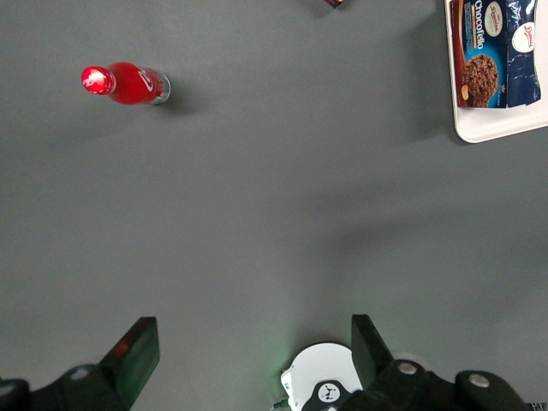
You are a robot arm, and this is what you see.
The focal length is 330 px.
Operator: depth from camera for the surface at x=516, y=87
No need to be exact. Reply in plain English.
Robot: The surface at x=516, y=87 sits 409 mm from the camera.
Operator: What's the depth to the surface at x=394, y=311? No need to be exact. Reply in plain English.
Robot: In camera coordinates, the surface at x=394, y=311 has a depth of 653 mm.
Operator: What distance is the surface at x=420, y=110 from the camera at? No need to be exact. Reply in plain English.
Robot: The distance from the camera to the surface at x=420, y=110 is 526 mm.
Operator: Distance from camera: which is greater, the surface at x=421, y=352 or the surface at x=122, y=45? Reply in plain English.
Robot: Between the surface at x=421, y=352 and the surface at x=122, y=45, the one lying at greater depth is the surface at x=421, y=352.
